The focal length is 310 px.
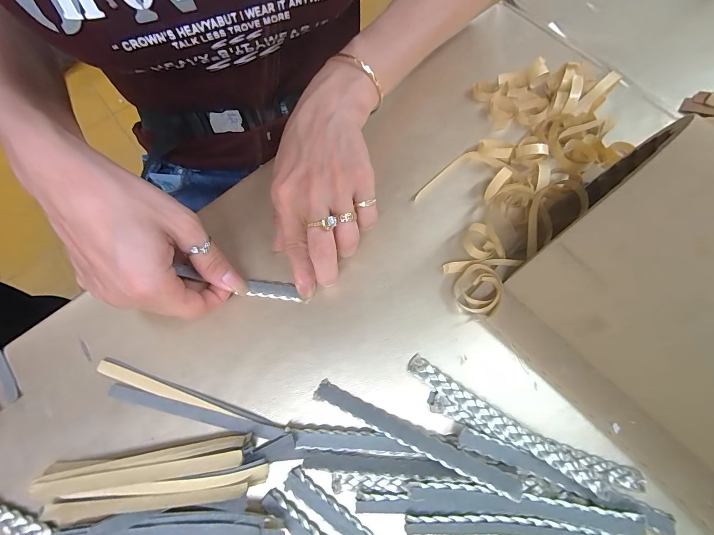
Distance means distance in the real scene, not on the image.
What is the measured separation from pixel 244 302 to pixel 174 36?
0.17m

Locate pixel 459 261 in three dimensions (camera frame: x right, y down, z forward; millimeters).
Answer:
(79, -5, 240)

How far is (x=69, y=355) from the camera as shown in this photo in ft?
0.76

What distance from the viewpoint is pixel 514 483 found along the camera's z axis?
7.33 inches

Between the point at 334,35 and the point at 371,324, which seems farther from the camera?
the point at 334,35

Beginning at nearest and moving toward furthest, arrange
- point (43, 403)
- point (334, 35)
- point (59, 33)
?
1. point (59, 33)
2. point (43, 403)
3. point (334, 35)

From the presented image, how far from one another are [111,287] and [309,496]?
177 millimetres

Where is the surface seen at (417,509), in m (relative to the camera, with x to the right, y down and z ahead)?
(0.038, 0.151, 0.194)

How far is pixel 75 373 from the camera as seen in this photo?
0.23m

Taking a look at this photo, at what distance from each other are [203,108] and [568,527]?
0.43 metres

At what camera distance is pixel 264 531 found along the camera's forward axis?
0.625 feet

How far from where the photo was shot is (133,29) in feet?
0.56

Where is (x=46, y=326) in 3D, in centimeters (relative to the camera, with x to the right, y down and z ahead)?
(-23.9, 4.5, 23.9)

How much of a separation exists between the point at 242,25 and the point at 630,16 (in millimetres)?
391

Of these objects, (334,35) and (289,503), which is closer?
(289,503)

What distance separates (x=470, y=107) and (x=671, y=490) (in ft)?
1.05

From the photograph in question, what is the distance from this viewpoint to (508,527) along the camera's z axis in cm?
19.0

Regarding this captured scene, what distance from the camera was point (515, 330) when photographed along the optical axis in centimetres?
22.3

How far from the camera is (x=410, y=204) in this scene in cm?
26.3

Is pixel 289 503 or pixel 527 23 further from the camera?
pixel 527 23

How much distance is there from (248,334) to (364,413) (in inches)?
4.08

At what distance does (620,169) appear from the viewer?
21.1 cm

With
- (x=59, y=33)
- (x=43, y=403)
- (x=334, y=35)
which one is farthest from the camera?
(x=334, y=35)
